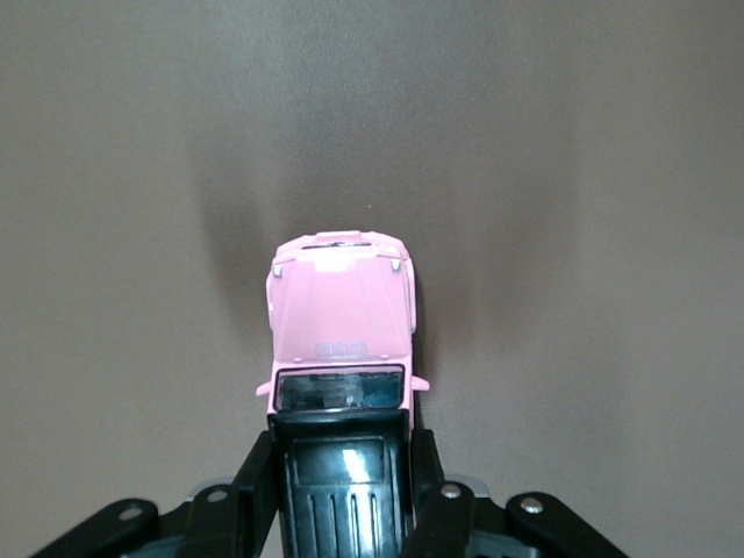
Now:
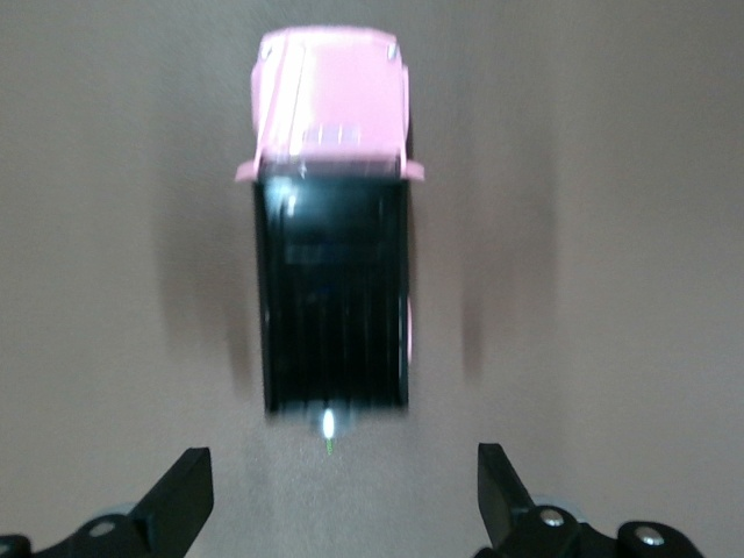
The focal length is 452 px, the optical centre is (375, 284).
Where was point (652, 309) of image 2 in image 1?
[700, 241]
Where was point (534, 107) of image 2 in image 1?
[561, 18]
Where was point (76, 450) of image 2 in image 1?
[106, 395]
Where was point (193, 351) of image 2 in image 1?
[211, 296]
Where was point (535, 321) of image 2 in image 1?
[565, 257]
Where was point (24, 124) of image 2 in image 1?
[36, 71]
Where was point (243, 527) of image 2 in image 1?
hidden
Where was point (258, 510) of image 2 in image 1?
hidden
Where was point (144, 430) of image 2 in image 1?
[168, 376]
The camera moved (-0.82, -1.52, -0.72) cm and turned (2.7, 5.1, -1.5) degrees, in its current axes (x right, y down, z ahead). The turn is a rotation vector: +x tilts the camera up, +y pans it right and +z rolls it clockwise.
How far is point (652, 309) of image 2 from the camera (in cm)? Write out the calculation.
In image 1: (700, 241)
Lens distortion: small
Corrected for the turn = (700, 241) rotated by (-2.7, -5.1, 1.5) degrees = (642, 272)
Parallax in y = 272 − 309 = -37 px
Pixels from centre = 272 − 284 = -12 px
Depth = (focal length × move down − pixels from centre × move ahead) ÷ parallax = (452 × (-1.52) − (-12) × (-0.72)) ÷ (-37) = (-687.04 − 8.64) ÷ (-37) = -695.68 ÷ (-37) = 18.8 cm
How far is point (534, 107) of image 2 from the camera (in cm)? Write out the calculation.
In image 1: (561, 18)
Lens distortion: small
Corrected for the turn = (561, 18) rotated by (-2.7, -5.1, 1.5) degrees = (518, 58)
Parallax in y = 58 − 107 = -49 px
Pixels from centre = 58 − 284 = -226 px
Depth = (focal length × move down − pixels from centre × move ahead) ÷ parallax = (452 × (-1.52) − (-226) × (-0.72)) ÷ (-49) = (-687.04 − 162.72) ÷ (-49) = -849.76 ÷ (-49) = 17.3 cm
